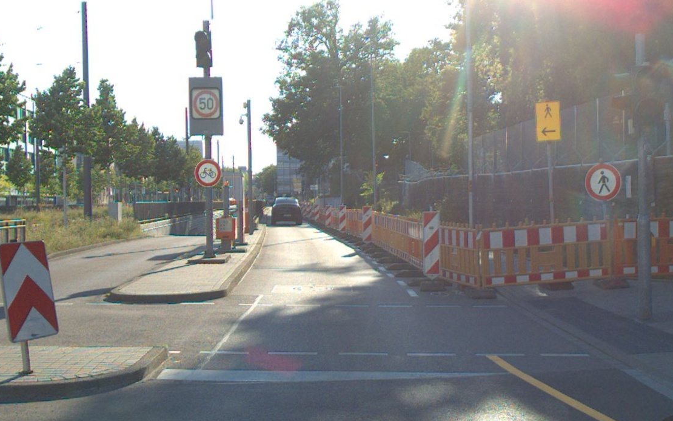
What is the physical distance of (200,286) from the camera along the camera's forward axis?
16006 mm

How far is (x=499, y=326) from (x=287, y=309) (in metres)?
3.26

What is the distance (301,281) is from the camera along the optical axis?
18.8 metres

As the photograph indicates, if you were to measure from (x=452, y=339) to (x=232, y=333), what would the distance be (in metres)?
2.54

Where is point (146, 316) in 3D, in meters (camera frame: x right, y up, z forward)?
(-2.50, -1.33, 12.94)

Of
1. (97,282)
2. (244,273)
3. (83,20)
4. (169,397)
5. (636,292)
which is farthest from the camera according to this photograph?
(83,20)

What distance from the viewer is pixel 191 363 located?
30.5 ft

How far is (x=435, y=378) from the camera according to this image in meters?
8.64

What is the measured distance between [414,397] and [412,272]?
12181 mm

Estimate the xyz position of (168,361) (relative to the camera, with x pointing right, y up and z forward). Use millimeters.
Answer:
(-1580, -1357, 9262)

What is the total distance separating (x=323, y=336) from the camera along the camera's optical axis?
11.3 metres

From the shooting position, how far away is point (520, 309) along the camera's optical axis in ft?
46.1

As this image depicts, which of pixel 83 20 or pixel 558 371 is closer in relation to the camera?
pixel 558 371

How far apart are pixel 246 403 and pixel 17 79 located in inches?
842

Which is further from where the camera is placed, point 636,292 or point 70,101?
point 70,101

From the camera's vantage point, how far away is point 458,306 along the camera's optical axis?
14.5 metres

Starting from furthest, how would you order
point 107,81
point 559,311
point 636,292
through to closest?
point 107,81, point 636,292, point 559,311

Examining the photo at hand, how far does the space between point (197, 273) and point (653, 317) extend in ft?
30.1

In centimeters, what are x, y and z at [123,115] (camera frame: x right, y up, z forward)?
(-1017, 431, 4678)

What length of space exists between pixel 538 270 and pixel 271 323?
26.2ft

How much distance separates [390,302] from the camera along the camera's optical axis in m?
15.0

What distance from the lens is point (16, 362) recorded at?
8453mm

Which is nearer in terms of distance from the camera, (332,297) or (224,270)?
(332,297)
